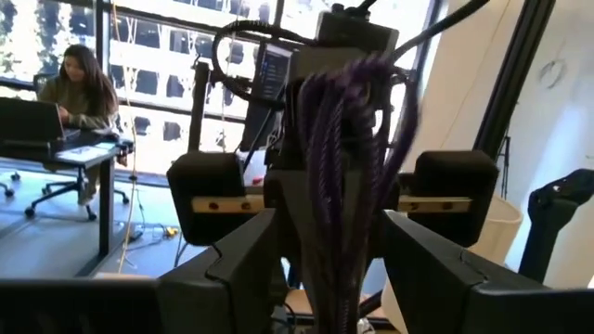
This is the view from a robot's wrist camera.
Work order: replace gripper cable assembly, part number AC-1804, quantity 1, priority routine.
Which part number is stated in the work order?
AC-1804.
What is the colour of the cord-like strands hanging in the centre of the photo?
Purple.
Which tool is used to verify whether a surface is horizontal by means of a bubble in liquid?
A spirit level.
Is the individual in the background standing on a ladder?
No, the individual is seated on a chair.
depth check: the point at (486,276) vs the point at (44,249), which is farther
The point at (44,249)
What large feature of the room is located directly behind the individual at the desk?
Large windows.
Determine the distance from the point at (114,50) to the person at (80,89).
~97 cm
How far is the person at (80,89) from me, looking through this camera?
~211 cm
Give me the range from the camera to the point at (114,50).
~286 cm
